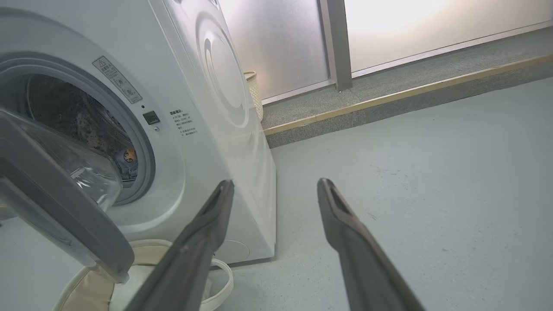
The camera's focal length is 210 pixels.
The spot at (x=411, y=95) and the spot at (x=120, y=68): which is further from the camera? The spot at (x=411, y=95).
How far into the scene is the clothes at (x=125, y=162), counting from the camera? ~553 mm.
Which is nearer in depth, the spot at (x=315, y=237) or the spot at (x=166, y=46)? The spot at (x=166, y=46).
